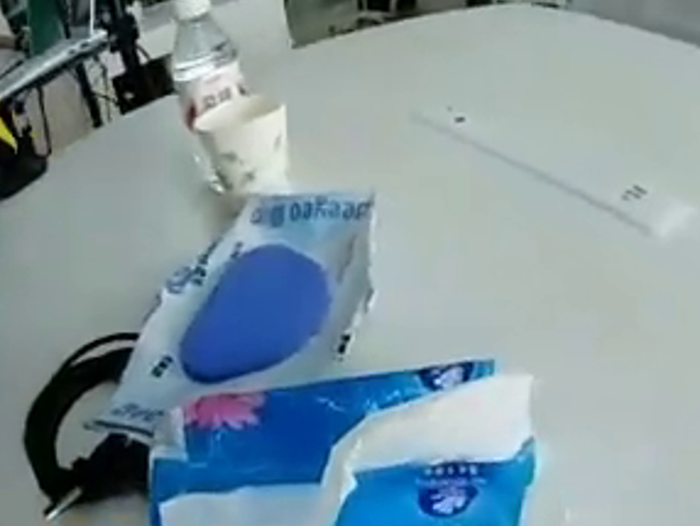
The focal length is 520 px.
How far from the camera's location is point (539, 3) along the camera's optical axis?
8.123ft

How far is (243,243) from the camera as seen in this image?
359 mm

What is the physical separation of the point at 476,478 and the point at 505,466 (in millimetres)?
11

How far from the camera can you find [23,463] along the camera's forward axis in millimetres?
262

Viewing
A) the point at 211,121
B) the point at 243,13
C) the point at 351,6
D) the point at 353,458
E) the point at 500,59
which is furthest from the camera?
the point at 351,6

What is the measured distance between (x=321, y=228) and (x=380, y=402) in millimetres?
183

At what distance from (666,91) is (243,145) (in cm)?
51.5

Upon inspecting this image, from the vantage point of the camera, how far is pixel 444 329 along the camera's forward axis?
0.926ft

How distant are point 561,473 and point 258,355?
16.3cm

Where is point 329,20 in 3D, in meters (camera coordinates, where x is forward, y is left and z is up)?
(4.202, 0.257, 2.133)

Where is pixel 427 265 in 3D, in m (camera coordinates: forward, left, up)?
(0.329, -0.049, -0.001)

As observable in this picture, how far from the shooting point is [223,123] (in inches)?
15.93

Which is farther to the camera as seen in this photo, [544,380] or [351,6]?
[351,6]

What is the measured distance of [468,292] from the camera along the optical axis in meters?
0.303

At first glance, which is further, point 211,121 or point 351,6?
point 351,6

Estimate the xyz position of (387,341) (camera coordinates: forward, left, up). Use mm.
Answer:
(283, -21, -43)

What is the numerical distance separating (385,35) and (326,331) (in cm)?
74.6

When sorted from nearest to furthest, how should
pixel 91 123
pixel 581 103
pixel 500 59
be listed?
pixel 581 103
pixel 500 59
pixel 91 123

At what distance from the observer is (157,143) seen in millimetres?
633

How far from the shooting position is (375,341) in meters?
0.285

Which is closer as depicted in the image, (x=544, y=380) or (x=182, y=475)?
(x=182, y=475)

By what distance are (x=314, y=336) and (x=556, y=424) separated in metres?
0.135

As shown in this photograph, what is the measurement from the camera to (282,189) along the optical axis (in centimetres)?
41.0
